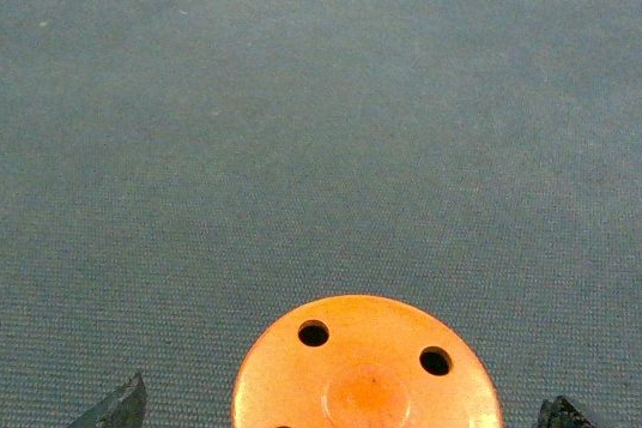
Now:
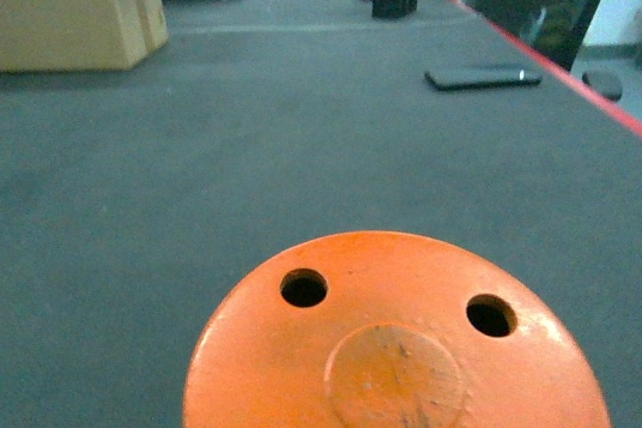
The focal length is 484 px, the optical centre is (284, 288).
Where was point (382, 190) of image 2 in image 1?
[434, 26]
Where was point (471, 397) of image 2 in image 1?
moved
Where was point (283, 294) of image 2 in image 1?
moved
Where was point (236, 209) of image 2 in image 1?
[233, 36]
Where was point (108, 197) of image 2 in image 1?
[56, 11]
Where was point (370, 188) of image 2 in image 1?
[417, 23]
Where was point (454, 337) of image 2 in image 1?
moved
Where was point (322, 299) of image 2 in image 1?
moved
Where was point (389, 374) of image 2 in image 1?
moved
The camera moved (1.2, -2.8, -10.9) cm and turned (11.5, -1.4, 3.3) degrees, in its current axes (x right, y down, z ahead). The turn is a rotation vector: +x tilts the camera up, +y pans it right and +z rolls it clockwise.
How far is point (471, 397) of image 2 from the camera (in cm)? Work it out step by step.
Same point in image 1: it moved, so can't triangulate
Depth ≈ 7.0 cm
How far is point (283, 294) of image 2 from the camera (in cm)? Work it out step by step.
Same point in image 1: it moved, so can't triangulate
Depth ≈ 7.5 cm
